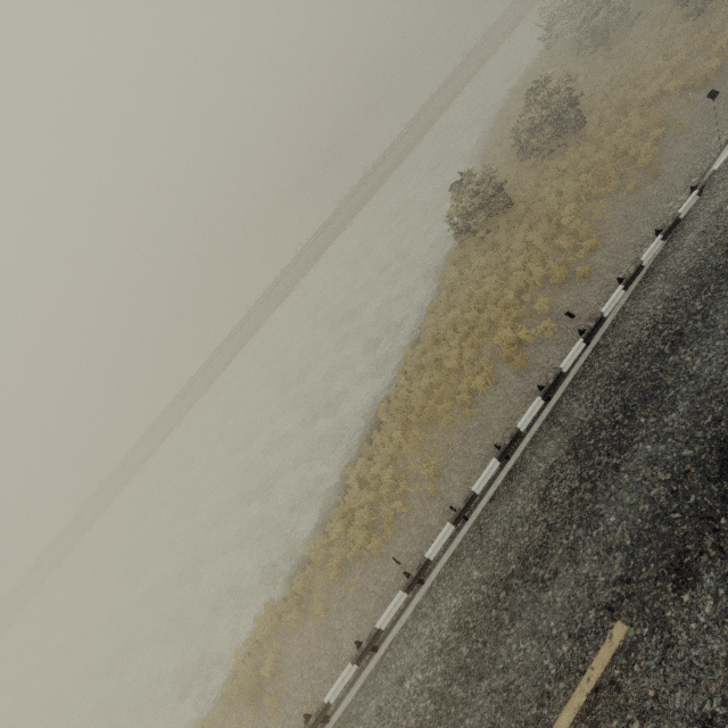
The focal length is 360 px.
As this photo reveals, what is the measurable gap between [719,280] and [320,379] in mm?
16971

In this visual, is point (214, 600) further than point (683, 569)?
Yes

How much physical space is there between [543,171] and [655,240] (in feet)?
27.1

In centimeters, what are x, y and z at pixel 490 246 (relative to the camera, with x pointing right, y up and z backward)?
(599, 556, -1720)

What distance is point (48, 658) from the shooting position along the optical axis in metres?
23.8

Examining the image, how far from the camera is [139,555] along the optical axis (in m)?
23.9

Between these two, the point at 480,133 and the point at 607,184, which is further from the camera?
the point at 480,133

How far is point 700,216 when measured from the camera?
1045 cm

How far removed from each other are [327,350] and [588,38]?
76.9 ft

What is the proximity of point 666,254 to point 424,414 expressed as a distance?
870 cm

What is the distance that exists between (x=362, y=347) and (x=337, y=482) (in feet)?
26.1

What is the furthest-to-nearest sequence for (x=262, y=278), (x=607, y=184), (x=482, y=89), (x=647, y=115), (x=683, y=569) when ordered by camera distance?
(x=262, y=278) > (x=482, y=89) > (x=647, y=115) > (x=607, y=184) > (x=683, y=569)

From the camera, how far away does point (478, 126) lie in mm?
27922

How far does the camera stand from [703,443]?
7.32 m

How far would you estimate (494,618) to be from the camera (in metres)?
7.94

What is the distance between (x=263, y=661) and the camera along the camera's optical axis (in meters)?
11.6

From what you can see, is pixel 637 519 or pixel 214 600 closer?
pixel 637 519

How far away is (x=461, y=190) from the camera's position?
1639cm

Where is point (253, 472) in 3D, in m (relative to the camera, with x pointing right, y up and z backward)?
(-6.15, -6.02, -20.19)

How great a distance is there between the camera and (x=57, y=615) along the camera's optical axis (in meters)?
27.2

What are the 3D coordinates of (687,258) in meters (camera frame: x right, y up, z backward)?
(8.82, 2.87, -9.92)

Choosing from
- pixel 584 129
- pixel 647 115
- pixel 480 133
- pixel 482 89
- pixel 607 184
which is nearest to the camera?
pixel 607 184
